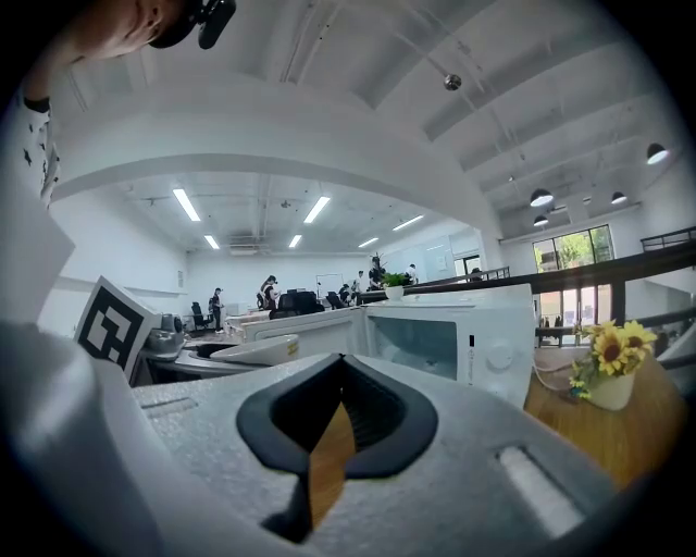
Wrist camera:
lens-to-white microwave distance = 0.50m
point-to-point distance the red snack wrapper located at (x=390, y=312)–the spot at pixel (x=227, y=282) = no red snack wrapper in view
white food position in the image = can't see any white food
